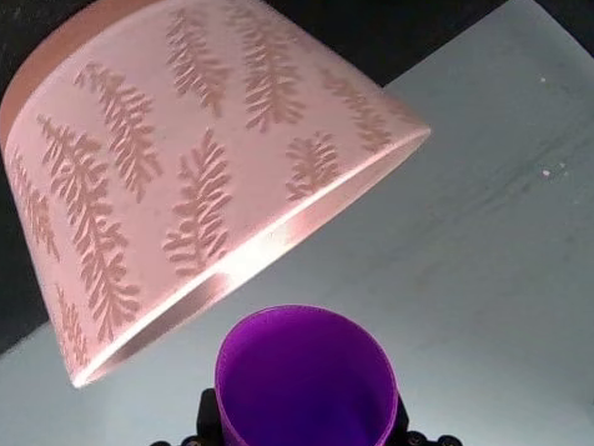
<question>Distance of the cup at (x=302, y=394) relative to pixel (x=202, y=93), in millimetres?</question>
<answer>109mm.</answer>
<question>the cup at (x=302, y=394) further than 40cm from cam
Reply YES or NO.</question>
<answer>NO.</answer>
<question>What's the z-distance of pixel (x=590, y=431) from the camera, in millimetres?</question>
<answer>710mm.</answer>
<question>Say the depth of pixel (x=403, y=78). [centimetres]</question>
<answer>75.6cm.</answer>
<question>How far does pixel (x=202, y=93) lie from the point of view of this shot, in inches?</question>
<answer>4.4in.</answer>
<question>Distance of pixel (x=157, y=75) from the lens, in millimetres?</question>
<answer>113mm.</answer>
